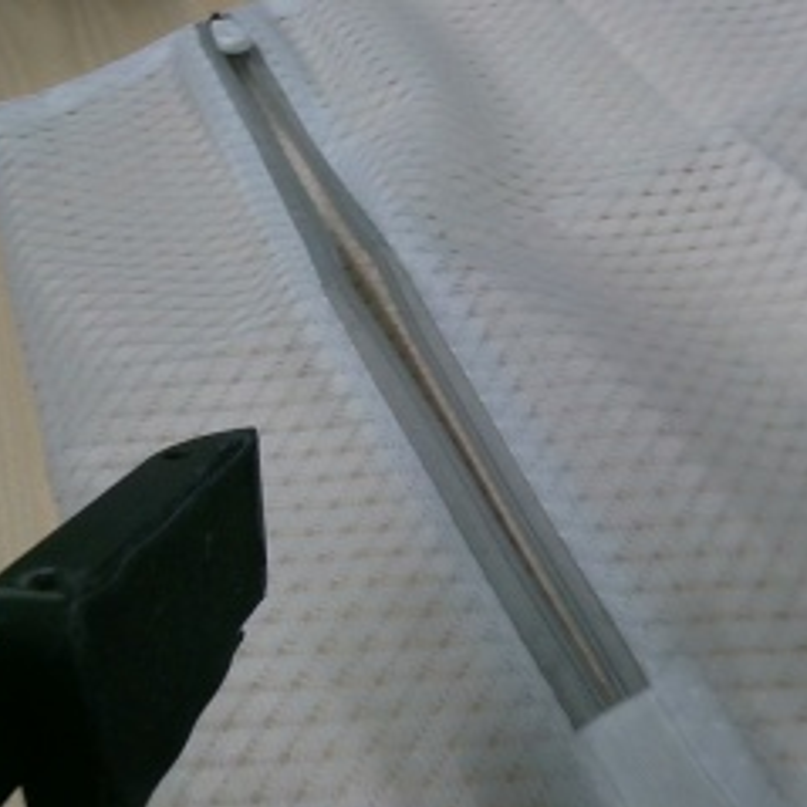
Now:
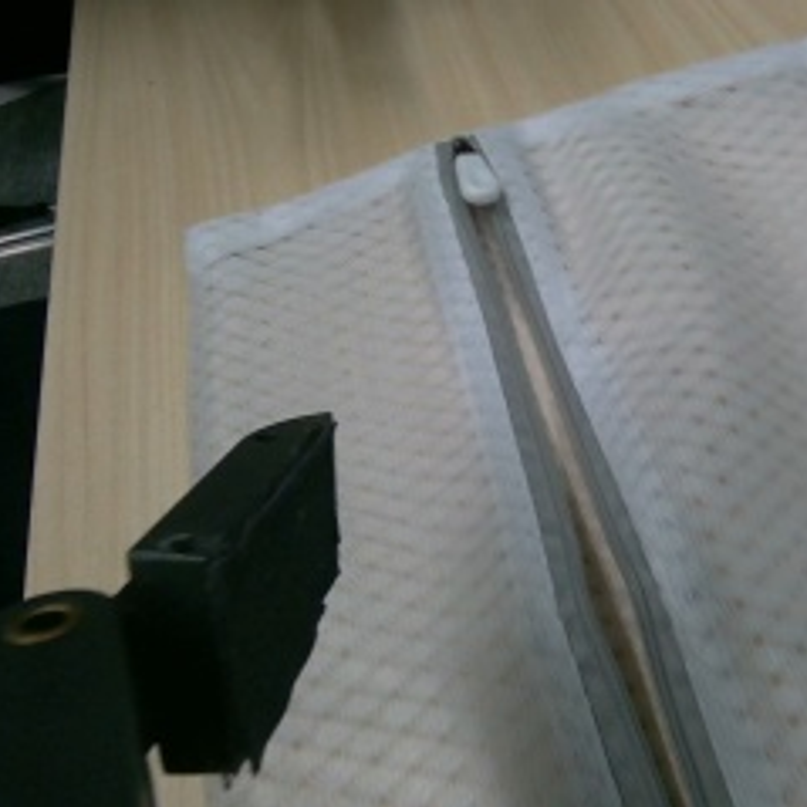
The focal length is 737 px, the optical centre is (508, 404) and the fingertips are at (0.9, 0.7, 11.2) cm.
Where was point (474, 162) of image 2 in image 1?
[225, 24]
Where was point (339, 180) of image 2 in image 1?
[112, 61]
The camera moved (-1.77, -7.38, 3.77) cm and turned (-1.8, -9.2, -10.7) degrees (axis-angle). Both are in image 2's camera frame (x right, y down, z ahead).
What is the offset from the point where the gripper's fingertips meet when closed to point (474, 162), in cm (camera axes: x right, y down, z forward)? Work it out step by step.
Match in image 1: (225, 24)
Lens distortion: small
With the camera's turn undone = (225, 24) rotated by (1.8, 9.2, 10.7) degrees = (424, -24)
Parallax in y = -24 - 162 = -186 px
Pixels from centre = -24 - 404 = -428 px
Depth = (focal length * move down - pixels from centre * move ahead) / parallax = (737 * (-7.38) - (-428) * 3.77) / (-186) = (-5439.06 - (-1613.56)) / (-186) = -3825.5 / (-186) = 20.6 cm
Right of the camera = (x - centre x) * depth / focal length = (474 - 508) * 20.6 / 737 = -1.0 cm
Down from the camera = (y - centre y) * depth / focal length = (162 - 404) * 20.6 / 737 = -6.8 cm
Offset = (right, down, depth) - fingertips = (-1.0, -6.8, 20.6) - (0.9, 0.7, 11.2) = (-1.9, -7.5, 9.4) cm
Between the fingers? no
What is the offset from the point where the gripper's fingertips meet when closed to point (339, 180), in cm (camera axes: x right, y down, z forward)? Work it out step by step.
Match in image 1: (112, 61)
Lens distortion: small
With the camera's turn undone = (112, 61) rotated by (1.8, 9.2, 10.7) degrees = (315, 1)
Parallax in y = 1 - 180 = -179 px
Pixels from centre = 1 - 404 = -403 px
Depth = (focal length * move down - pixels from centre * move ahead) / parallax = (737 * (-7.38) - (-403) * 3.77) / (-179) = (-5439.06 - (-1519.31)) / (-179) = -3919.75 / (-179) = 21.9 cm
Right of the camera = (x - centre x) * depth / focal length = (339 - 508) * 21.9 / 737 = -5.0 cm
Down from the camera = (y - centre y) * depth / focal length = (180 - 404) * 21.9 / 737 = -6.7 cm
Offset = (right, down, depth) - fingertips = (-5.0, -6.7, 21.9) - (0.9, 0.7, 11.2) = (-5.9, -7.4, 10.7) cm
Between the fingers? no
